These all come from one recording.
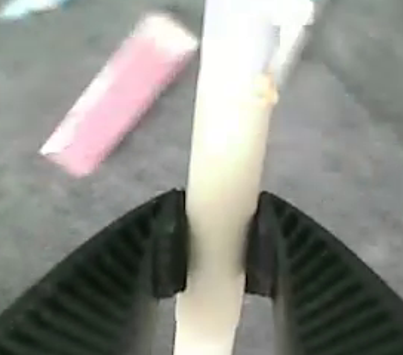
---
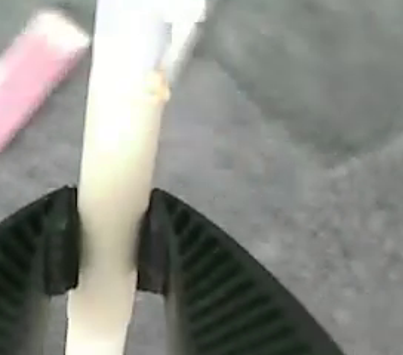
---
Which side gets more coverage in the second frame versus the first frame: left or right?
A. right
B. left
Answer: A
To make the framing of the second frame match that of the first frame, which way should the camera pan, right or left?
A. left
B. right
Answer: A
